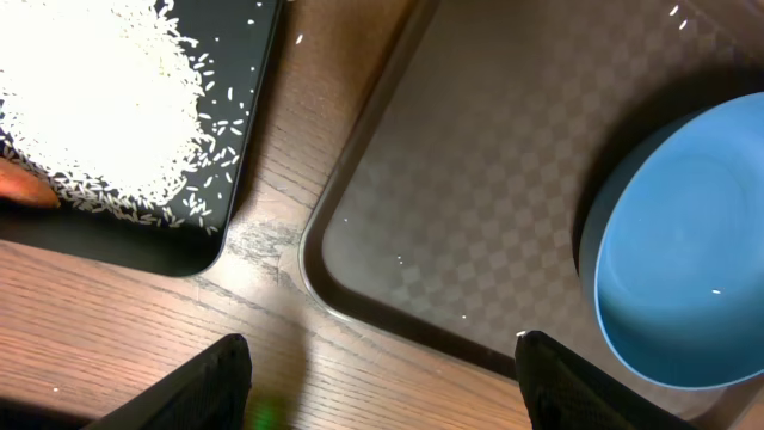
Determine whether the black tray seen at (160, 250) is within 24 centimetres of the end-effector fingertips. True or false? True.
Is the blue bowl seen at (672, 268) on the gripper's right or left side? Right.
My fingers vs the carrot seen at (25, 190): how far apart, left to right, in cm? Left 20.2 centimetres.
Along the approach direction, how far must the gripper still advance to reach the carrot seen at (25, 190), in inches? 5.1 inches.
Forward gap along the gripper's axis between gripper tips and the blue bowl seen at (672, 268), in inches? 7.3 inches.
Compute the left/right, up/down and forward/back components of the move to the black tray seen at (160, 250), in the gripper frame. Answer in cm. Left 13.4 centimetres, down 4.8 centimetres, forward 12.8 centimetres.
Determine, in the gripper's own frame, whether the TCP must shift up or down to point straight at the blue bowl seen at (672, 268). Down.
